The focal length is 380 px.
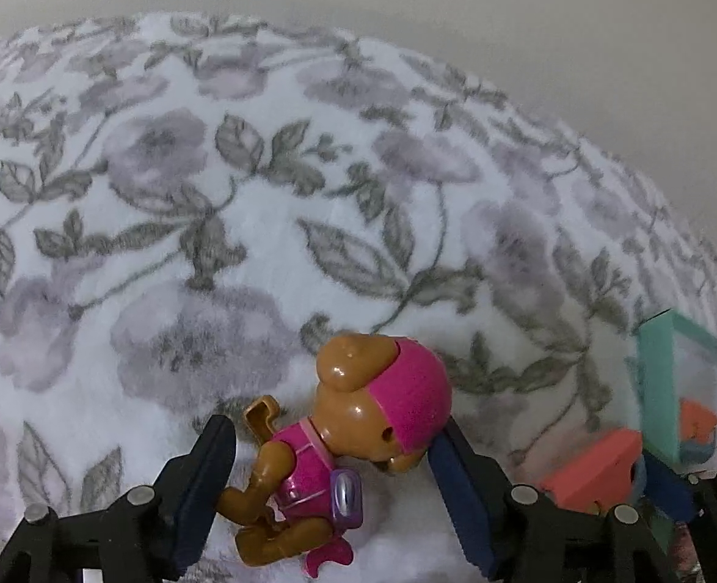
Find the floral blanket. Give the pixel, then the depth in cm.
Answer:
[147,224], 15.9 cm

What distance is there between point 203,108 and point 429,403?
21.2 centimetres

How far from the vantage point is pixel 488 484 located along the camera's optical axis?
7.9cm

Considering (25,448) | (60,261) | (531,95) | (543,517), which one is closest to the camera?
(543,517)

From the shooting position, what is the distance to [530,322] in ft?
0.605

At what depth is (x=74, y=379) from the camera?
0.121m

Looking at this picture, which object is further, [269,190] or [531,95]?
[531,95]

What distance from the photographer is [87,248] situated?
0.479 ft

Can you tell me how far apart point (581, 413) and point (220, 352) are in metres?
0.183

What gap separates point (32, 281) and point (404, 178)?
20.6cm

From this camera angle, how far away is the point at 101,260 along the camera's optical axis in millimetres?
145

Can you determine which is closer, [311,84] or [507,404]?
[507,404]

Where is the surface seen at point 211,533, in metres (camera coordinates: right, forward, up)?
(-0.054, 0.111, -0.089)

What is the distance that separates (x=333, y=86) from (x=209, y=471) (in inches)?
9.53

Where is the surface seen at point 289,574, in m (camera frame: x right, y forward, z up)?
(-0.024, 0.110, -0.106)

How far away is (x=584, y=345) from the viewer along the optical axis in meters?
0.188

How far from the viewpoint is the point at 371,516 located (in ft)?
0.419

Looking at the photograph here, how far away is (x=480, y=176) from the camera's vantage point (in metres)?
0.223
